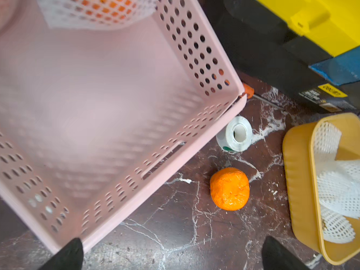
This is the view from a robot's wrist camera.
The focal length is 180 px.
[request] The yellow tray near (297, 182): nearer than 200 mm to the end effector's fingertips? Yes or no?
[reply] no
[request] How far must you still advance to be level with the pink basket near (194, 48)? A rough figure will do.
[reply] 206 mm
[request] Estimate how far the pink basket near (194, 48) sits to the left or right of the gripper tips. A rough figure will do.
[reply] 30 mm right
